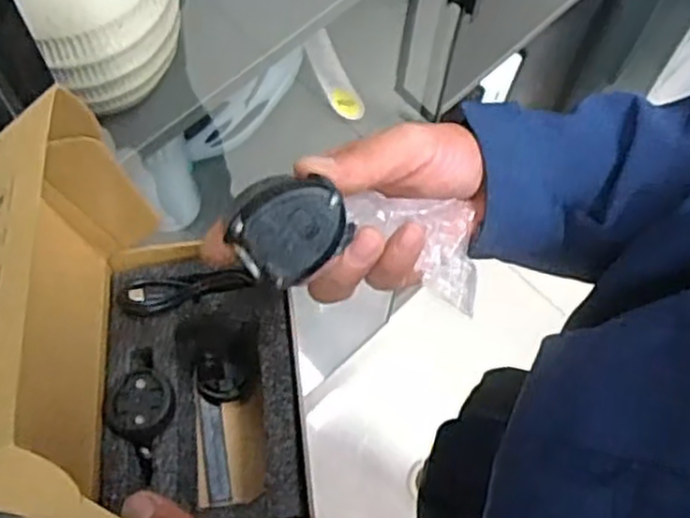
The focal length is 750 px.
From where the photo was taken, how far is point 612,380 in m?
0.293

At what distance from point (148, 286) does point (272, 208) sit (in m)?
0.166

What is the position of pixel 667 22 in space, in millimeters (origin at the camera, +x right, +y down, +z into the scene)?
(635, -468, 1514)

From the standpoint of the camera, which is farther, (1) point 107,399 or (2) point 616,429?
(1) point 107,399

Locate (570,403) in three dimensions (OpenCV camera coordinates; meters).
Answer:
(0.090, 0.058, 0.304)

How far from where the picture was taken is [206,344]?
0.421 metres

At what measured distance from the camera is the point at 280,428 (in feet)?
1.189

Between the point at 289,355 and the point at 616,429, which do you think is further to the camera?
the point at 289,355

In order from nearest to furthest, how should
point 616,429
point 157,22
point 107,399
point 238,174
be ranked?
1. point 616,429
2. point 107,399
3. point 157,22
4. point 238,174

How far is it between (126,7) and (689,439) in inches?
14.41

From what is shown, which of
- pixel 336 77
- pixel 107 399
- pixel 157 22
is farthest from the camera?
pixel 336 77

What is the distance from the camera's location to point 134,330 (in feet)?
1.310

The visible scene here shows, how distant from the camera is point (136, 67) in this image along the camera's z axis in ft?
1.530

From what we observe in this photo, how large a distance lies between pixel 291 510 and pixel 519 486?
104mm

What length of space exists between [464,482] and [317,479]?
95.9 cm

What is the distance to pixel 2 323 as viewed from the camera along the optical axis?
255 mm

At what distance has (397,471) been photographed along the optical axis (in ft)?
4.729

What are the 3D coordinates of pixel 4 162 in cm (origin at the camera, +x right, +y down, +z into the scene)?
(-14.1, -4.0, 30.4)

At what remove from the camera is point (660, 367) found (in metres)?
0.278

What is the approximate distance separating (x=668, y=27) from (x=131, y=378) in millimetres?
1477

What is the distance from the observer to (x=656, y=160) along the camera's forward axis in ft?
1.315

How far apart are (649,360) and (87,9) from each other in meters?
0.347

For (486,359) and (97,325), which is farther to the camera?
(486,359)
